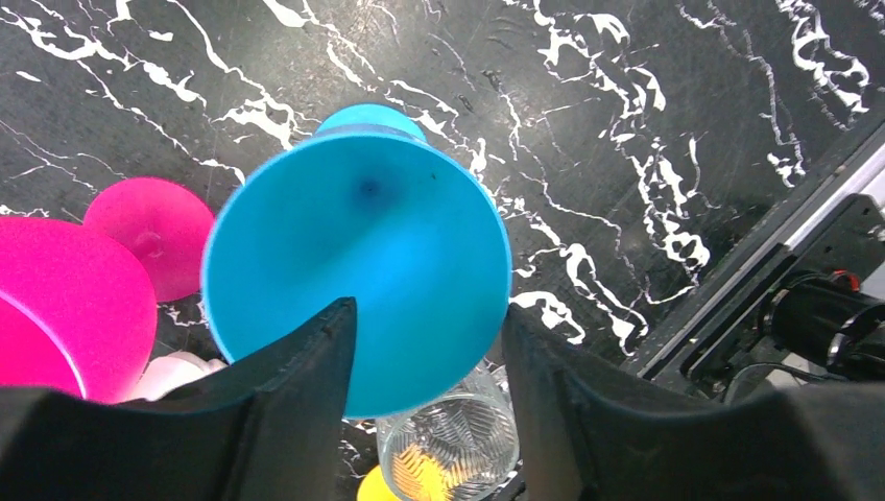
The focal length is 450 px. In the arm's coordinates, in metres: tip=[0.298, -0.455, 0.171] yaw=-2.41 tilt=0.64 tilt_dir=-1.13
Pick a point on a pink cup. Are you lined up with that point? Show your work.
Pink cup: pixel (78, 300)
Spot straight below the gripper: (424, 303)
Gap right in the picture ≈ -0.100 m
Gap up in the picture ≈ 0.011 m
Picture right, in the arm's axes = (cos(yaw), sin(yaw)) = (cos(-2.41), sin(-2.41)) = (-0.744, -0.668)
Picture up, in the arm's axes = (-sin(yaw), cos(yaw)) = (0.668, -0.744)
Move = gap right · picture right + gap up · picture up = -0.100 · (-0.744, -0.668) + 0.011 · (0.668, -0.744) = (0.082, 0.059) m
Goal = tip + move = (0.298, -0.455) + (0.082, 0.059) = (0.380, -0.396) m
Length of the move = √(0.082² + 0.059²) = 0.101 m
Lined up (within 0.02 m)? 0.101 ≥ 0.02, so no
